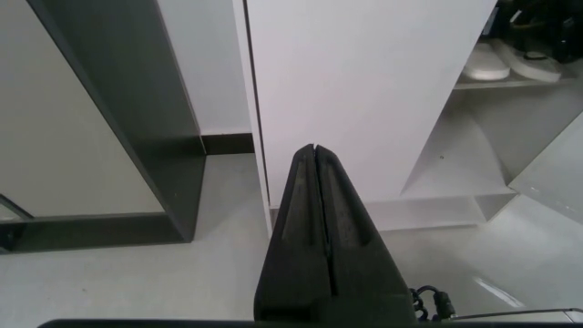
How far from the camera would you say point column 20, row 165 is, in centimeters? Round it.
46 cm

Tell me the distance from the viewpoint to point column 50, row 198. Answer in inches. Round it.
21 in

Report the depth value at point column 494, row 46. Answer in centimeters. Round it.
51 cm

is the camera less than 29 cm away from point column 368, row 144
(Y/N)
N

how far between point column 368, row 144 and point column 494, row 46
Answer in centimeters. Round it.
29 cm

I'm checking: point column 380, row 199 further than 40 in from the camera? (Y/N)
N

